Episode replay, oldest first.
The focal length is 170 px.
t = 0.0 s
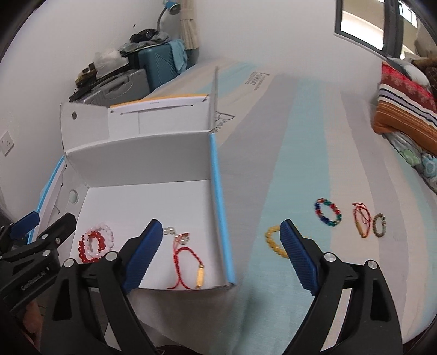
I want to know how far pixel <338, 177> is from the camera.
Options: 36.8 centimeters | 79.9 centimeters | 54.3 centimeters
36.8 centimeters
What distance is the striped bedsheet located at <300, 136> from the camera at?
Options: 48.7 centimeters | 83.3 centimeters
48.7 centimeters
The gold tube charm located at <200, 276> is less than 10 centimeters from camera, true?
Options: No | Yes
No
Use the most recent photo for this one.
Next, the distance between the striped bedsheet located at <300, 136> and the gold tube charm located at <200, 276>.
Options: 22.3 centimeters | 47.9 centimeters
47.9 centimeters
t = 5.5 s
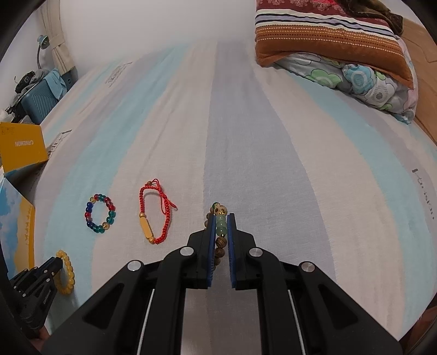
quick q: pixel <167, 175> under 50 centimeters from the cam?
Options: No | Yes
Yes
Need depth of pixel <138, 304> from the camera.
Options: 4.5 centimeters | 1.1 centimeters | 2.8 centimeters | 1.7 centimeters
4.5 centimeters
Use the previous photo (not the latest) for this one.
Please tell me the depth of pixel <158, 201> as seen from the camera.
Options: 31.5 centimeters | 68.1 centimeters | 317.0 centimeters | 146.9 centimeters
31.5 centimeters
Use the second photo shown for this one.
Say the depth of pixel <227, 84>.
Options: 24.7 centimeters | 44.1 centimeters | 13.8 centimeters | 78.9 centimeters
44.1 centimeters
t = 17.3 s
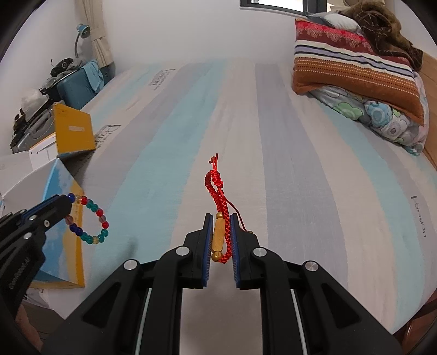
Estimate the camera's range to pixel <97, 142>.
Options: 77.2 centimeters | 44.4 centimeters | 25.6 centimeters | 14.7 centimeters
44.4 centimeters
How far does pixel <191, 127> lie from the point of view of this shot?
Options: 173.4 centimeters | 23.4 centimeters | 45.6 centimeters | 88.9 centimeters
45.6 centimeters
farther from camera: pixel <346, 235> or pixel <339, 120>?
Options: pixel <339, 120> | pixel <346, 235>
pixel <339, 120>
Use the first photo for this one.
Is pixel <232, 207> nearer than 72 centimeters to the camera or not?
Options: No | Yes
Yes
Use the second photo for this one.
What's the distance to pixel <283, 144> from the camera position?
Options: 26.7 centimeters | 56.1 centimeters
26.7 centimeters
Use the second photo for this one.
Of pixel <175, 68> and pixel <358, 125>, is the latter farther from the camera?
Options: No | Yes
No
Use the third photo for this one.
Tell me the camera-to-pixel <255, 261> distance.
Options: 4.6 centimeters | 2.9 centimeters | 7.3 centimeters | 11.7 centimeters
7.3 centimeters
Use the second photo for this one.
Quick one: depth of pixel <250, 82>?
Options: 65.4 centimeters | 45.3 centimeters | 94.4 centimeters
45.3 centimeters
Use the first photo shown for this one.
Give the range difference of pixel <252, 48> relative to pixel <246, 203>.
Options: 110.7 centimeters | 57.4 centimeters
57.4 centimeters
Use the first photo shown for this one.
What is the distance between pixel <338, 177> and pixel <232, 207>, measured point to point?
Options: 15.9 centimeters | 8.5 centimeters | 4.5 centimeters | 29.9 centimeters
29.9 centimeters
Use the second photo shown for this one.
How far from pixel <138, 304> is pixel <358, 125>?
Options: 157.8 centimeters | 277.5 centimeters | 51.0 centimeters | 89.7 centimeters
51.0 centimeters
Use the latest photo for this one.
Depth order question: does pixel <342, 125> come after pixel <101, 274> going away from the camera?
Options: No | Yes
Yes
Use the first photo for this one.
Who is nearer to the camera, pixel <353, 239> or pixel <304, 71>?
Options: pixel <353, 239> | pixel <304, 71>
pixel <353, 239>
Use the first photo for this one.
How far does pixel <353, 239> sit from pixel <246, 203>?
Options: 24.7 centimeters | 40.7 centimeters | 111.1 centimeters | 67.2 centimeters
24.7 centimeters
